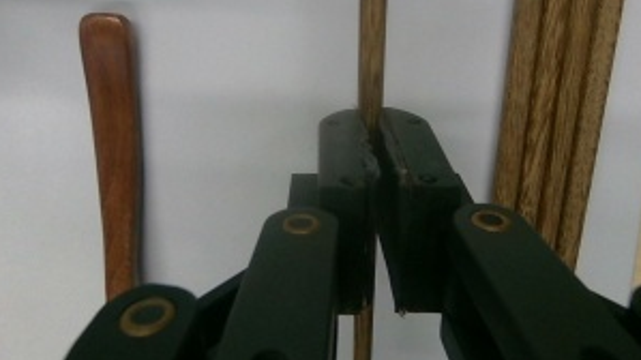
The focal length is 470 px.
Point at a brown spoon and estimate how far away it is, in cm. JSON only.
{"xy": [106, 31], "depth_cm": 13.3}
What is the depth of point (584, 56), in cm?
12.6
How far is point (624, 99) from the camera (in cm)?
13.4
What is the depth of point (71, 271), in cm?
15.3
